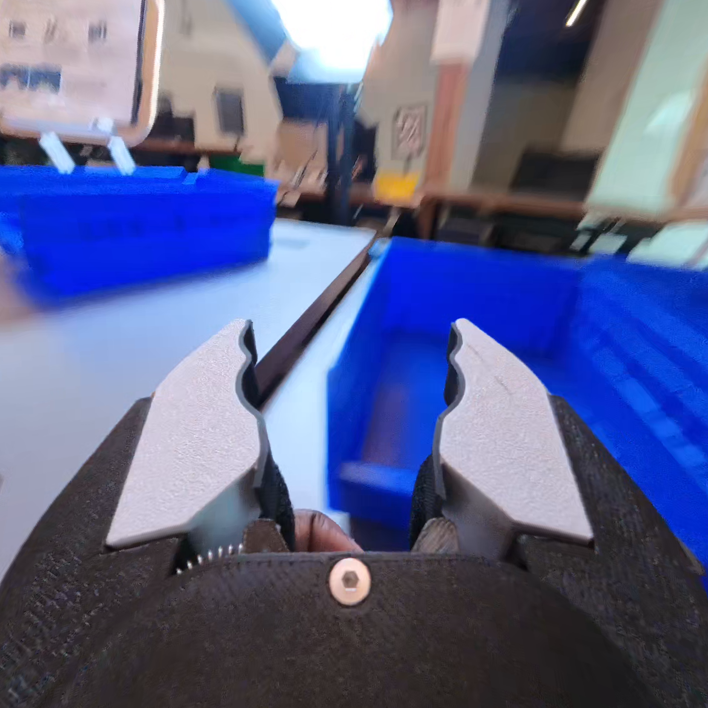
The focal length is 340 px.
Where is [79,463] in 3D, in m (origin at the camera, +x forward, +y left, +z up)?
(0.180, 0.142, -0.056)

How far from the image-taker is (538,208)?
1542 millimetres

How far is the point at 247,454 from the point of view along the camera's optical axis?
0.074 m

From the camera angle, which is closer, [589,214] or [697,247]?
[697,247]

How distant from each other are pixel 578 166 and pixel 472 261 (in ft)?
7.866

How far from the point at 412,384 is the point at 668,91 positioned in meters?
5.096

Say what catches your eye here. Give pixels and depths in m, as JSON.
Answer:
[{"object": "grey table", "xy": [55, 379], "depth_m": 0.237}]

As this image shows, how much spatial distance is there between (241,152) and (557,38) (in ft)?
16.086

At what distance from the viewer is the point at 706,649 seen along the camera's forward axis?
47 mm

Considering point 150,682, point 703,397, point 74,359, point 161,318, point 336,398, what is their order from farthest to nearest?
point 161,318 > point 74,359 > point 703,397 > point 336,398 > point 150,682

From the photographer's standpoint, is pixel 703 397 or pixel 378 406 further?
pixel 378 406

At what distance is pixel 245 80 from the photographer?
13.623 ft

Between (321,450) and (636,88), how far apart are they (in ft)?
16.755

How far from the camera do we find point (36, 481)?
0.168 meters

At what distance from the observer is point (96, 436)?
196 millimetres

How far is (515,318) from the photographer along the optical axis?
14.85 inches

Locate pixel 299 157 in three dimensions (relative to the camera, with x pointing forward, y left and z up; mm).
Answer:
(1810, 290, 1054)

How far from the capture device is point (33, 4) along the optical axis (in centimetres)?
54.3
